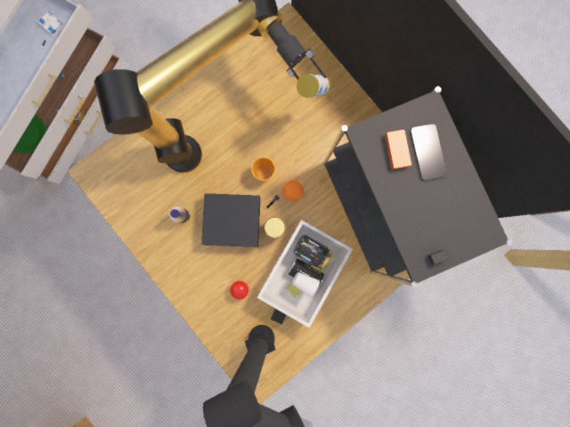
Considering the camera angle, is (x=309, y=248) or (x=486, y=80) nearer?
(x=486, y=80)

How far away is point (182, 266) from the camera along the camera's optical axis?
1.387 meters

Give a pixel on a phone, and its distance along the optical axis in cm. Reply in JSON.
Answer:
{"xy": [428, 152], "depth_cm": 98.3}

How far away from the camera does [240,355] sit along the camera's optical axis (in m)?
1.366

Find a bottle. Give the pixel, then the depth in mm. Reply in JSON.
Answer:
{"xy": [313, 85], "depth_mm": 1025}

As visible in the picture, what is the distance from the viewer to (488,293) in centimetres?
227.9

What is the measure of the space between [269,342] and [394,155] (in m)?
0.713

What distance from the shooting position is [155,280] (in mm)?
1381

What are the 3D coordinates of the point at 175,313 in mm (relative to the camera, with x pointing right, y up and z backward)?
(-647, -589, -2229)

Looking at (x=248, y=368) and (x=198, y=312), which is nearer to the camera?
(x=248, y=368)

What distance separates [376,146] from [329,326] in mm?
712

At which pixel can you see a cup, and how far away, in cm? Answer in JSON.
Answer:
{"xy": [305, 284], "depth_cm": 126.7}

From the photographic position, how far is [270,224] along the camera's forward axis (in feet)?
4.253

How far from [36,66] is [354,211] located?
162.2 centimetres

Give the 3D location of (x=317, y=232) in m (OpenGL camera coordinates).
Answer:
(0.111, -0.065, -1.294)

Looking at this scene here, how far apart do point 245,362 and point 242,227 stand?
519 mm

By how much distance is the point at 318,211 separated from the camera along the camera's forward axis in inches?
55.68

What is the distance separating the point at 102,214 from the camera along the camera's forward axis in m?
1.396

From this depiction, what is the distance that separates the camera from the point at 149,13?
237.4 centimetres

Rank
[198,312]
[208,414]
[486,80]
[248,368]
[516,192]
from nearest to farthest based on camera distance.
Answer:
[208,414]
[248,368]
[486,80]
[516,192]
[198,312]
